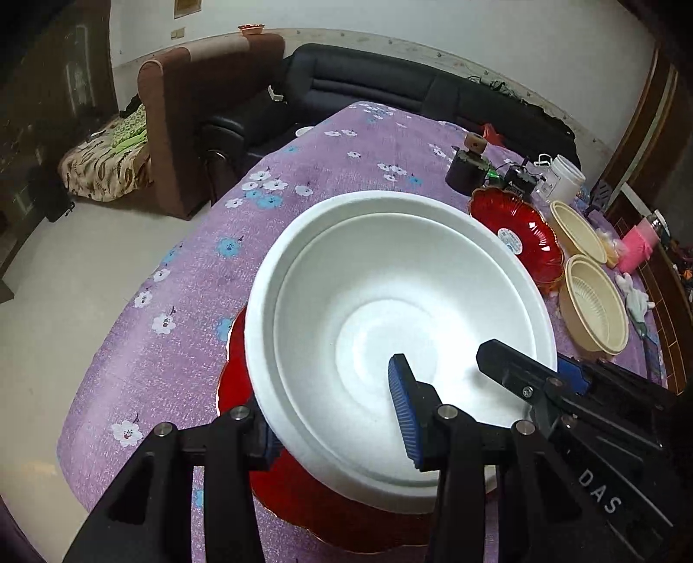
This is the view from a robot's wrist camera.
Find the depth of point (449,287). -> That's 15.8 cm.
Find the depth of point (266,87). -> That's 121.2 cm.
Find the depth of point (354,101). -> That's 115.1 cm.
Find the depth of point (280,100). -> That's 118.2 cm.
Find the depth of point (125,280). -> That's 101.3 cm.
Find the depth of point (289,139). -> That's 110.1 cm.
